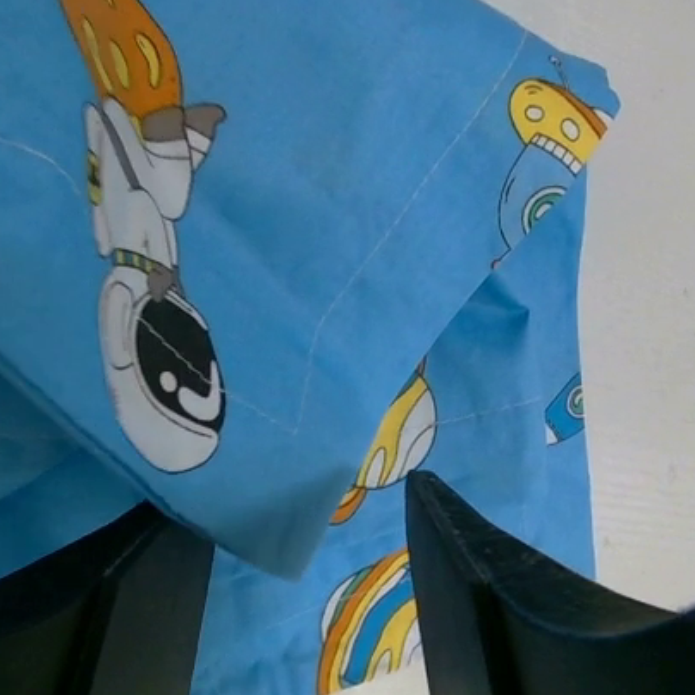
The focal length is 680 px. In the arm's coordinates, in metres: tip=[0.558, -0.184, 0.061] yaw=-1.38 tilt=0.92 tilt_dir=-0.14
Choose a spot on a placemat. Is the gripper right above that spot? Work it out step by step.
Placemat: at (277, 503)
Spot straight below the gripper: (307, 482)
Gap right in the picture ≈ -0.011 m
Gap up in the picture ≈ -0.001 m
Picture right, in the arm's axes = (cos(yaw), sin(yaw)) = (cos(-1.38), sin(-1.38)) = (0.190, -0.982)
Picture up, in the arm's axes = (-sin(yaw), cos(yaw)) = (0.982, 0.190)
Move = gap right × picture right + gap up × picture up = -0.011 × (0.190, -0.982) + (-0.001) × (0.982, 0.190) = (-0.003, 0.011) m
Target = tip + move = (0.558, -0.184) + (-0.003, 0.011) = (0.555, -0.173) m
Length of the move = √((-0.003)² + 0.011²) = 0.011 m
Lined up (within 0.02 m)? 0.011 < 0.02, so yes
